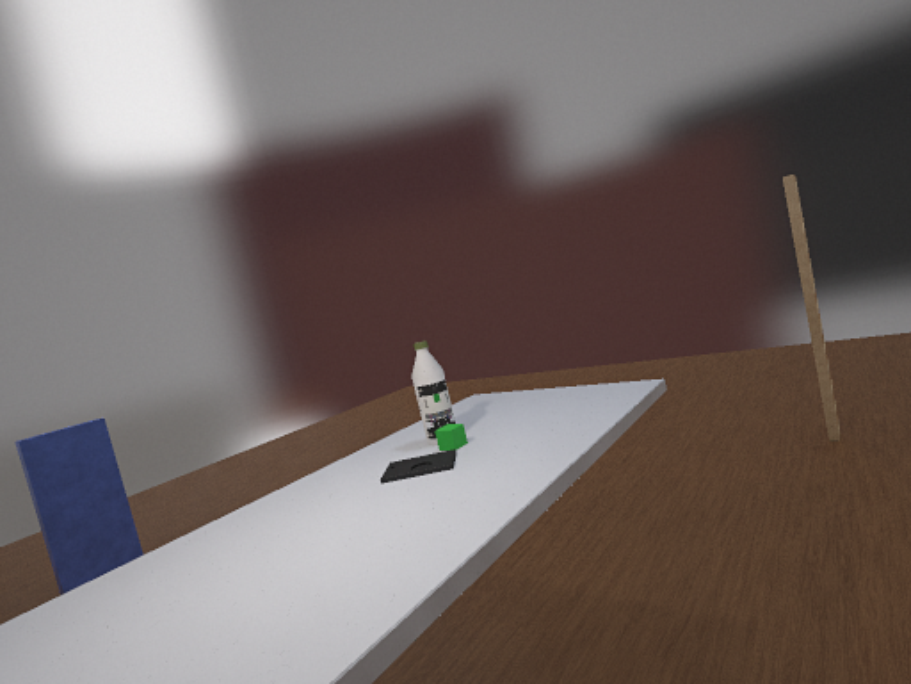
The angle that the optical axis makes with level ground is 4 degrees.
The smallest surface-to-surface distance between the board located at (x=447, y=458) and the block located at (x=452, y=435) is 17 mm.
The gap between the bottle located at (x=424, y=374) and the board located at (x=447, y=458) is 82 mm.
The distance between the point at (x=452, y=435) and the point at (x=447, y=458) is 74 mm.
